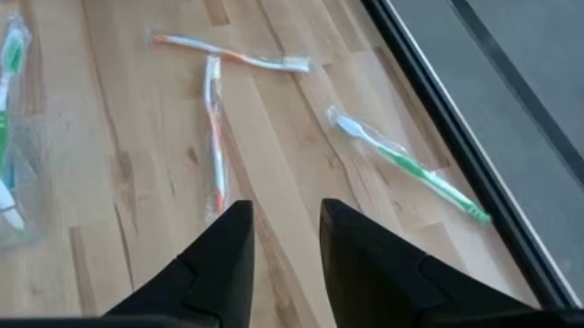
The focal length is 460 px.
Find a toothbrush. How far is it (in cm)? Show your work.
Position in the image: (395, 154)
Opposite edges: (328, 110), (490, 217)
Apparent span = sqrt((490 - 328)^2 + (217 - 110)^2) = 194 px
True span: about 19.9 cm
Depth = focal length * true span / apparent span = 460 * 19.9 / 194 = 47.2 cm
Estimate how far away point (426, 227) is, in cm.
45.4
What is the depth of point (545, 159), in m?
1.572
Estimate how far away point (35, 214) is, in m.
0.411
